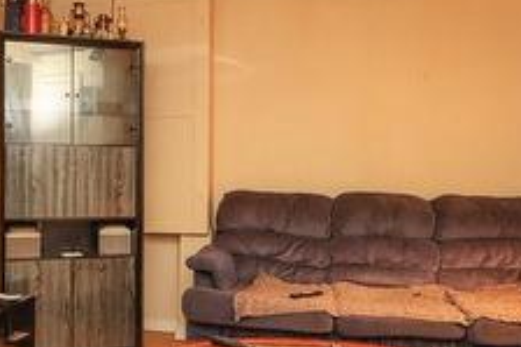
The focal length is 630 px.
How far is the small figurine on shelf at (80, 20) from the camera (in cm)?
401.2
